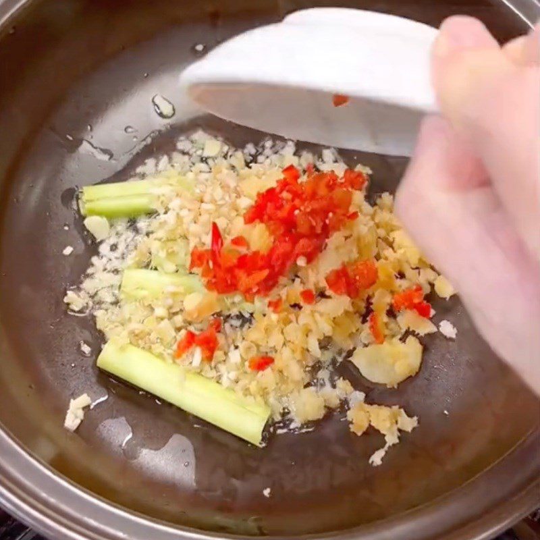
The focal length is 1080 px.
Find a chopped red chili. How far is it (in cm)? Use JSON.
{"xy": [287, 227], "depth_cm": 36.2}
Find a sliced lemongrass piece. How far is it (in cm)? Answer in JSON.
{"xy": [186, 391], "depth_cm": 35.7}
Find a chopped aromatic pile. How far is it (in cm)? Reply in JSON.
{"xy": [256, 285], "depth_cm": 36.0}
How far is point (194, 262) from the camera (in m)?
0.370
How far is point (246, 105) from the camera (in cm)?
32.7
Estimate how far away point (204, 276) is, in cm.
36.6
